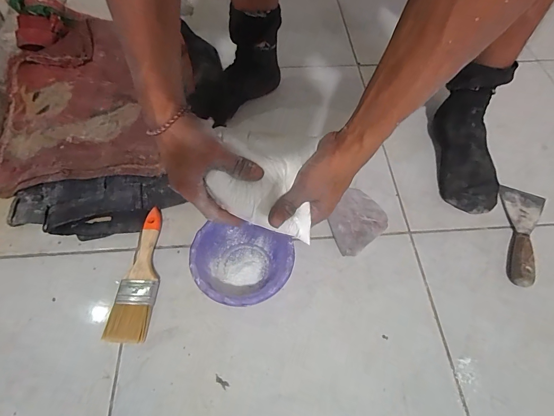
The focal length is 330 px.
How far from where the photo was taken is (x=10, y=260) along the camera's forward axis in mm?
469

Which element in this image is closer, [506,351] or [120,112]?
[506,351]

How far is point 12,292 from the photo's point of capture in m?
0.45

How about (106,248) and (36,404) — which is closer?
(36,404)

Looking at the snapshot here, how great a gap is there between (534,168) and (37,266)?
82.1 cm

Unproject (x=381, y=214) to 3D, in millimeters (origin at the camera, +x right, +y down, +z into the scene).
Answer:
(158, 10, 497)

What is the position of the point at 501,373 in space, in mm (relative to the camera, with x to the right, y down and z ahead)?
(271, 200, 398)

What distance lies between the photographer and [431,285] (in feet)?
1.49

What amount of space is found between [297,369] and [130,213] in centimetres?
31.6

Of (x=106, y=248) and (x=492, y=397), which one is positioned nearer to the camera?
(x=492, y=397)

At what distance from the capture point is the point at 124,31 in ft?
0.90

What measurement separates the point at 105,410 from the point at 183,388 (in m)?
0.09

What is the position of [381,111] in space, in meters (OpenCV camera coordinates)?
(0.094, -0.087, 0.297)

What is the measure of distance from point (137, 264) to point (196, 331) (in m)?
0.12

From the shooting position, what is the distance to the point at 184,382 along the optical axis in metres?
0.39

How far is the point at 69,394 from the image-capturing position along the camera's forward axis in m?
0.38

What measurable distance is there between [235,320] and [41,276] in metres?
0.28

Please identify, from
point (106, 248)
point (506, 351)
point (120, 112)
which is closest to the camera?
point (506, 351)

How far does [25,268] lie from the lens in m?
0.46

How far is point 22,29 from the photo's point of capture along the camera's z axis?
636mm

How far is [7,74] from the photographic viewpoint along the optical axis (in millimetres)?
611

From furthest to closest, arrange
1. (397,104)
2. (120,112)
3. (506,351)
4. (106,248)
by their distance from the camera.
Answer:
(120,112), (106,248), (506,351), (397,104)

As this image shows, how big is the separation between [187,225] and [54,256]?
0.624 feet
